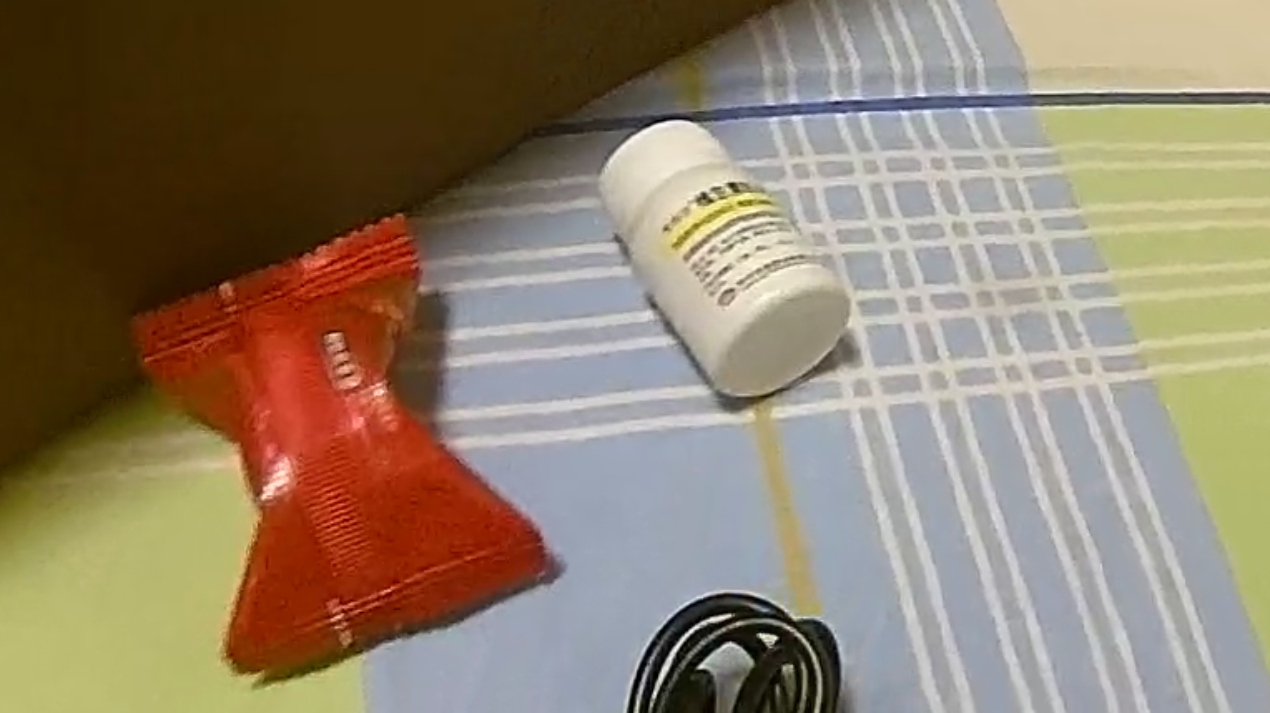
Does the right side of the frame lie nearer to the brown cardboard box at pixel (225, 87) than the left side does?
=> no
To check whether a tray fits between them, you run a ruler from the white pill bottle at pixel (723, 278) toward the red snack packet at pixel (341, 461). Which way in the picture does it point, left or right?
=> left
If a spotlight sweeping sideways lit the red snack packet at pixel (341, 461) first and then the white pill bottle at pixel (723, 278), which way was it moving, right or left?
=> right
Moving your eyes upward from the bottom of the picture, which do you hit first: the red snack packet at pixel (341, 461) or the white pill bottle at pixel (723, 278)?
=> the red snack packet
